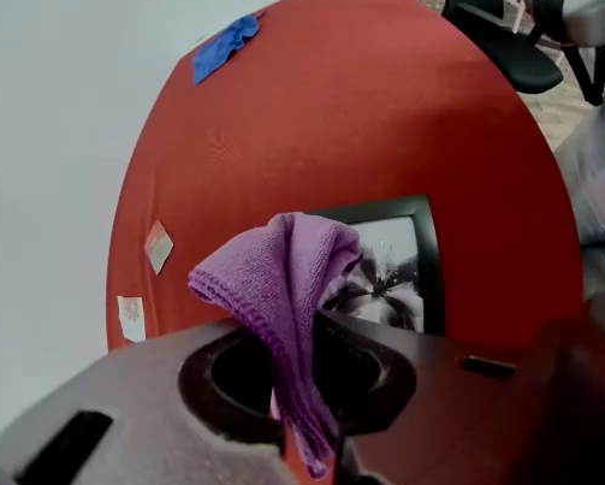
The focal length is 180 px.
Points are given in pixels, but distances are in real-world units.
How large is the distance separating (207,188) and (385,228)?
8.65 inches

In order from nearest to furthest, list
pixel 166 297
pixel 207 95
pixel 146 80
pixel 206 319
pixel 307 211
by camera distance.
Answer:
pixel 307 211, pixel 206 319, pixel 166 297, pixel 207 95, pixel 146 80

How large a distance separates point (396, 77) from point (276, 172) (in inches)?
7.27

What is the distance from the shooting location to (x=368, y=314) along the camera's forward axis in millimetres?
128

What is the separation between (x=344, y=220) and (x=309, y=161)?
0.250 feet

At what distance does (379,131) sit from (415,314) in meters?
0.163

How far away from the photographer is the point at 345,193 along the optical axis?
0.512 feet

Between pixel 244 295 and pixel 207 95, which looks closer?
pixel 244 295

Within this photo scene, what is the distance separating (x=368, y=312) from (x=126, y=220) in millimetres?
482

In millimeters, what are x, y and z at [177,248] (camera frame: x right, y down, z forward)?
(-176, 12, 225)

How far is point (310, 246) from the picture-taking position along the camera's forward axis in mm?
102

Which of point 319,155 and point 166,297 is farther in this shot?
point 166,297

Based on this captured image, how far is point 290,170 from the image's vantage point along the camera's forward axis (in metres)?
0.180

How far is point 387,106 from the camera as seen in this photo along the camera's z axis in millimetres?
150

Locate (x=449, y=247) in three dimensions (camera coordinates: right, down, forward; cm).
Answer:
(11.3, 0.6, 12.1)

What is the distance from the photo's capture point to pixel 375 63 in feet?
0.526

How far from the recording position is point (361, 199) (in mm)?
151

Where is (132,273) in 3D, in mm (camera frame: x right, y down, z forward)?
(-318, 68, 265)

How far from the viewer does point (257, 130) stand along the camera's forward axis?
0.205 meters

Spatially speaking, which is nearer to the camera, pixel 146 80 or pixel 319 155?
pixel 319 155

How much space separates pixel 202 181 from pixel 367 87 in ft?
0.810

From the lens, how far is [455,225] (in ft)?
0.396

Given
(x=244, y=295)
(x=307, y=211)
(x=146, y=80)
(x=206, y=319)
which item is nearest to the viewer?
(x=244, y=295)
